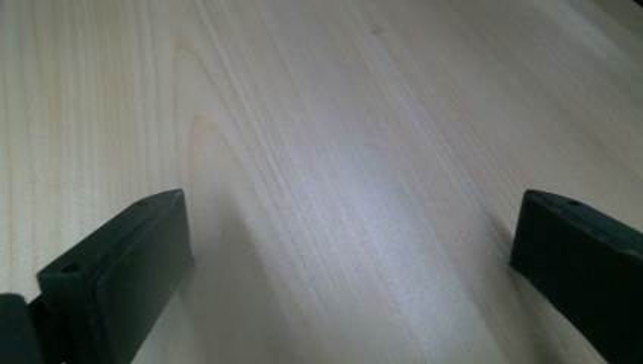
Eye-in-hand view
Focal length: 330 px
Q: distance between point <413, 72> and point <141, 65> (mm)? About 108mm.
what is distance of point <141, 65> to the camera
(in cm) About 13.2cm.
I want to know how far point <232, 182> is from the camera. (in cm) About 10.8cm.
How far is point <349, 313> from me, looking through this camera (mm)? About 90mm.
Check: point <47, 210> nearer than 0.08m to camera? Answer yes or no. No.
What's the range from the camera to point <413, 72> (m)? About 0.129m.
